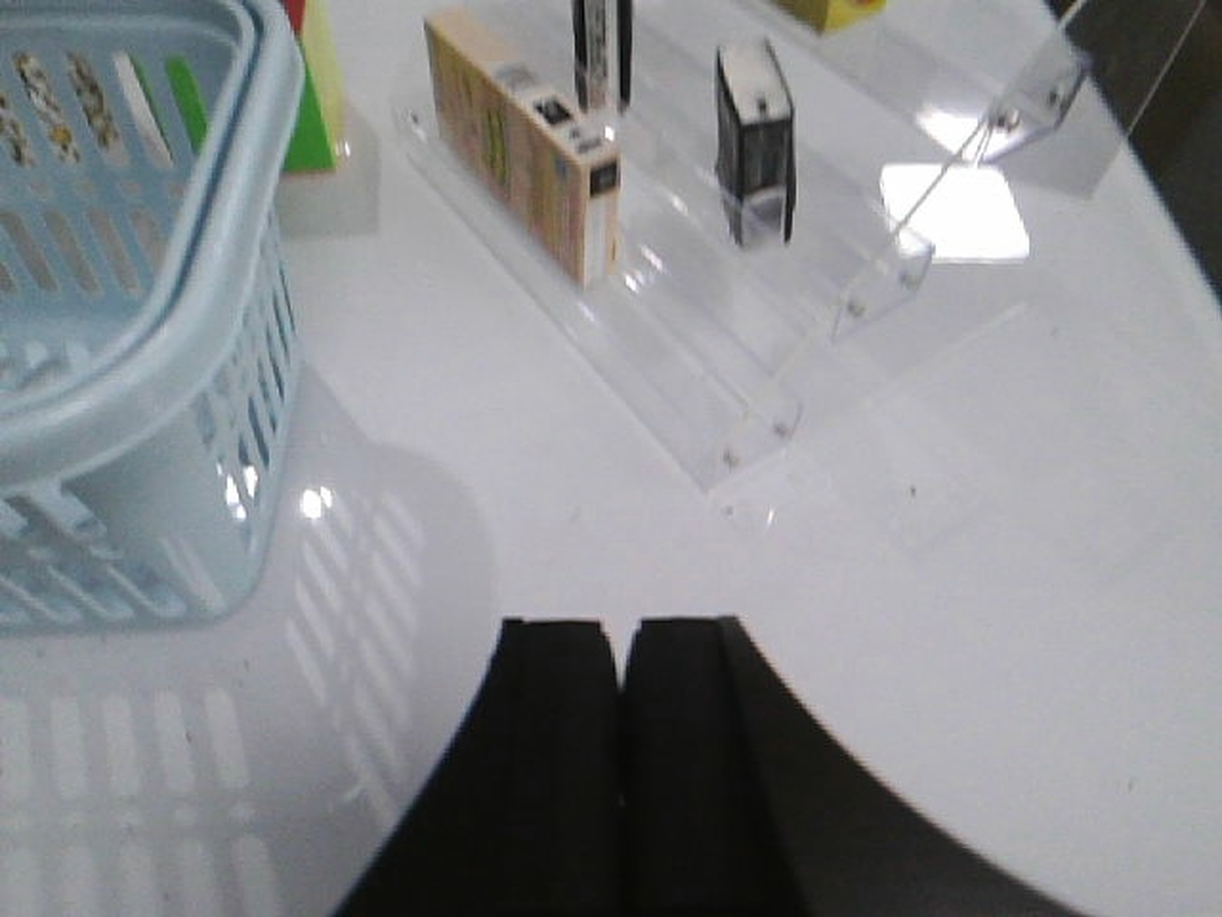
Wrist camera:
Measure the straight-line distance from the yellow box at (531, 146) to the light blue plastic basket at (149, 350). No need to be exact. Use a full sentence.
As the crow flies, the yellow box at (531, 146) to the light blue plastic basket at (149, 350) is 0.27 m.
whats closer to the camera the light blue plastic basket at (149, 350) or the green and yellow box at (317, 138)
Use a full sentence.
Measured from the camera, the closer of the light blue plastic basket at (149, 350) and the green and yellow box at (317, 138) is the light blue plastic basket.
